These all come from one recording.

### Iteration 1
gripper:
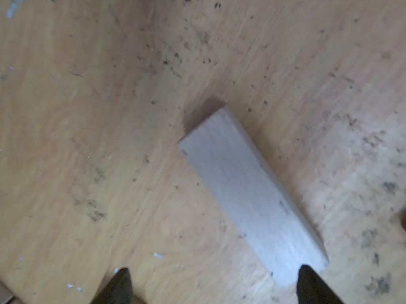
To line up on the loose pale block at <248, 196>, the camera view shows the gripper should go up.
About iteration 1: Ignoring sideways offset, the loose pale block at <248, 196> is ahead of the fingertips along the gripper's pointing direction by 3.1 centimetres.

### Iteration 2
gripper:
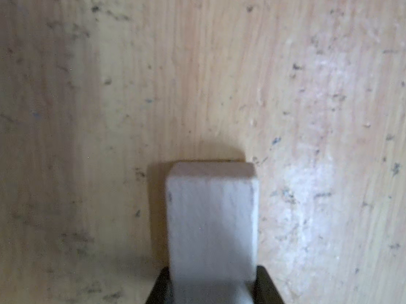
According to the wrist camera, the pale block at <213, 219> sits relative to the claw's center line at 3.4 centimetres up.

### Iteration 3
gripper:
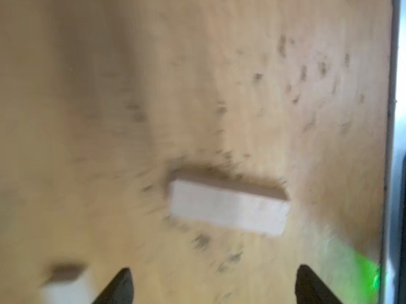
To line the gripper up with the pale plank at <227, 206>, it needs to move 1.1 centimetres to the right.
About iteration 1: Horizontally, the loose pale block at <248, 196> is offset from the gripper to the right.
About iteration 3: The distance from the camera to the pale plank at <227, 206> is 15.1 centimetres.
